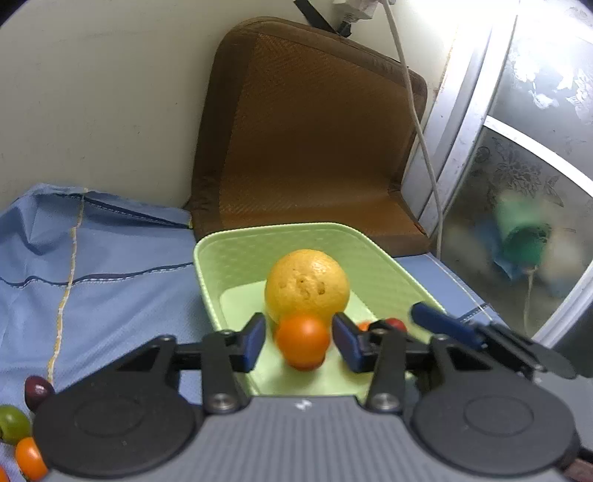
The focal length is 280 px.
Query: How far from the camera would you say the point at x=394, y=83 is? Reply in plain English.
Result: I'd estimate 0.348 m.
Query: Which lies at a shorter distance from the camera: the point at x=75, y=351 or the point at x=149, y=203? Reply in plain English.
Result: Looks like the point at x=75, y=351.
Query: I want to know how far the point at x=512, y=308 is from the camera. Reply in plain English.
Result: I'd say 0.414 m.
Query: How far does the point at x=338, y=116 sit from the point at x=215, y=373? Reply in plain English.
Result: Best guess: 0.366 m.
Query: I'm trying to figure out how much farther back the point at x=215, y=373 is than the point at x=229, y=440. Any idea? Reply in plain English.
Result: My estimate is 0.028 m.
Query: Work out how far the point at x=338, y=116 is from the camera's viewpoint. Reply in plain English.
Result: Roughly 0.349 m.
